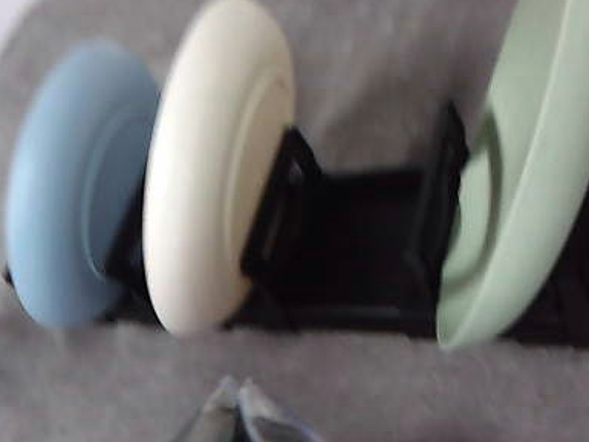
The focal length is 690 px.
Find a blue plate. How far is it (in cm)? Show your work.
Position in the image: (83, 141)
Endpoints: (49, 324), (101, 40)
Span in pixels = sqrt((101 - 49)**2 + (324 - 40)**2) = 289 px
True span ~ 19.2 cm
Distance = focal length * true span / span in pixels = 690 * 19.2 / 289 = 45.8 cm
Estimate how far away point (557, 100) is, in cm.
22.1
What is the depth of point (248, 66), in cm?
34.4
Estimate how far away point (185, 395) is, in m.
0.467
